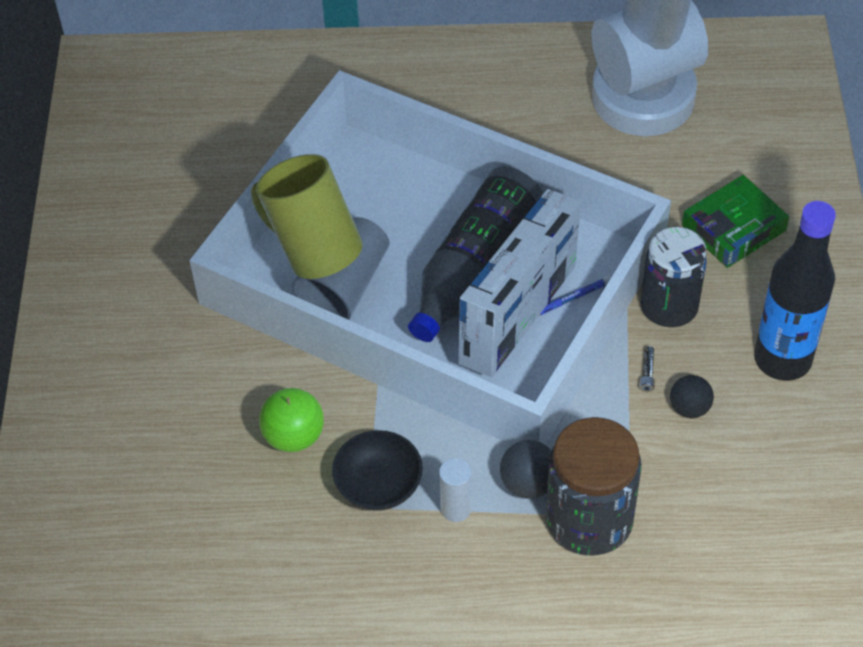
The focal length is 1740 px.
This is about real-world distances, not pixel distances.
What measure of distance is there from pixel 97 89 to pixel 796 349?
33.84 inches

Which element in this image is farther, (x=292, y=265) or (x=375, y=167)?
(x=375, y=167)

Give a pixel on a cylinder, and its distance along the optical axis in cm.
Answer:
[455, 490], 162.8 cm

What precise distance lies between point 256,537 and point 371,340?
8.75 inches

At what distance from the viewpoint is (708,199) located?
73.59 inches

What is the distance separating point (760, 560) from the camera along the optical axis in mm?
1646

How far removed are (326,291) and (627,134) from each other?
0.399 meters

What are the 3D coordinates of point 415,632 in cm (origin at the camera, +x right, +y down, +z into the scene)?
(-1.5, 28.6, 161.1)

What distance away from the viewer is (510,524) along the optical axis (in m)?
1.675

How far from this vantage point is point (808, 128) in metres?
1.960

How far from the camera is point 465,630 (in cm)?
161.1

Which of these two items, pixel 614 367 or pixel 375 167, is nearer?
pixel 614 367

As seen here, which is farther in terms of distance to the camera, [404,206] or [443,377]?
[404,206]

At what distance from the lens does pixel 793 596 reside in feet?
5.328

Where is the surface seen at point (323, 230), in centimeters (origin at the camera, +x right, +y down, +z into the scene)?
(-10.7, -9.2, 172.4)

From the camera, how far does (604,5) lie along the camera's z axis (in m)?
3.421

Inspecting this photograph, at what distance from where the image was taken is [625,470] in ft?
5.124

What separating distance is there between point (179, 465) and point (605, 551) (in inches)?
16.81
